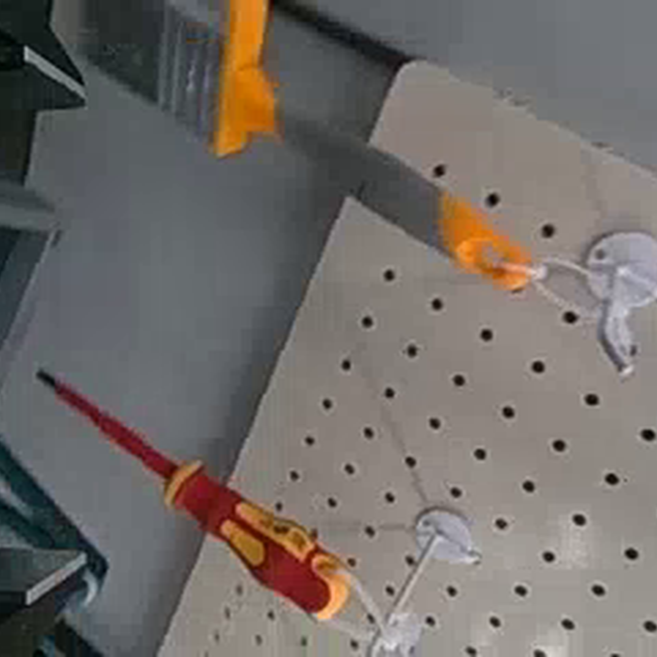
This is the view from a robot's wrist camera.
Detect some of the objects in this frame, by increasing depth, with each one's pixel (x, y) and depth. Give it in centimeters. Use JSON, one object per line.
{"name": "orange gray brush", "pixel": [206, 69], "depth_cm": 23.3}
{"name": "white plastic hook", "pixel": [442, 535], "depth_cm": 32.8}

